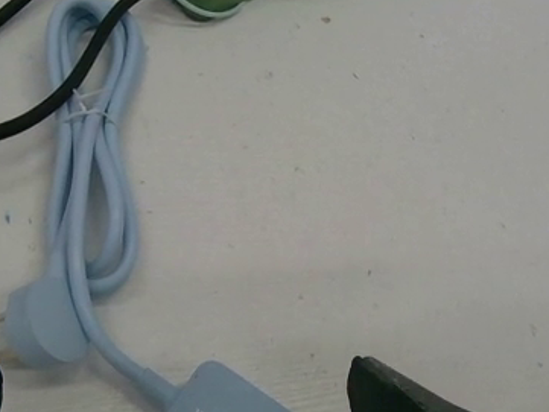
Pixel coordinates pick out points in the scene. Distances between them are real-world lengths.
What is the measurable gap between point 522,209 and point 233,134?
187mm

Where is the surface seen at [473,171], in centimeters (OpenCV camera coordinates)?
(12.3, -2.1, 38.8)

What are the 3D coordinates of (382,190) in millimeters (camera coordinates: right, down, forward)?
(62, -8, 355)

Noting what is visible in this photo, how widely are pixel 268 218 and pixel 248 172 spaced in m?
0.029

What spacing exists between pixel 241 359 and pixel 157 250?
0.067 m

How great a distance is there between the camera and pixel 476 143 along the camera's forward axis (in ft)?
1.316

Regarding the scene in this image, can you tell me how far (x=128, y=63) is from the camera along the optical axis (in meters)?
0.323

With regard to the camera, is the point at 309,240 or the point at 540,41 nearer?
the point at 309,240

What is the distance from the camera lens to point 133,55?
1.072 ft

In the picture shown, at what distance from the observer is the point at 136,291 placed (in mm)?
274

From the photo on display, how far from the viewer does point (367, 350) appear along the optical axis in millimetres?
300

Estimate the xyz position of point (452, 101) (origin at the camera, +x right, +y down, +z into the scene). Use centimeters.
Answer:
(11.6, -6.8, 41.4)

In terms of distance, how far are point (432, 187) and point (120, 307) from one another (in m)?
0.202

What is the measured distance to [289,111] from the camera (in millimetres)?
362

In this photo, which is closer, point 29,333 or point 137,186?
point 29,333

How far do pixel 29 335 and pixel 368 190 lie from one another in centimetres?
20.7

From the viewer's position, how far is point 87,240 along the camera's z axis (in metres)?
0.278

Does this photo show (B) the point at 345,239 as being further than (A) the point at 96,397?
Yes

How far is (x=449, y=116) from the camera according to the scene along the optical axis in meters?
0.405

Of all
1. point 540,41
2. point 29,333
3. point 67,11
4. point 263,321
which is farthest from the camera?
point 540,41

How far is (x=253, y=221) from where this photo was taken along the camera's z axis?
0.315 meters

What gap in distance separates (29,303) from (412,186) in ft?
0.762

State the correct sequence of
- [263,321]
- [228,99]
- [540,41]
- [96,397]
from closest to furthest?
[96,397]
[263,321]
[228,99]
[540,41]
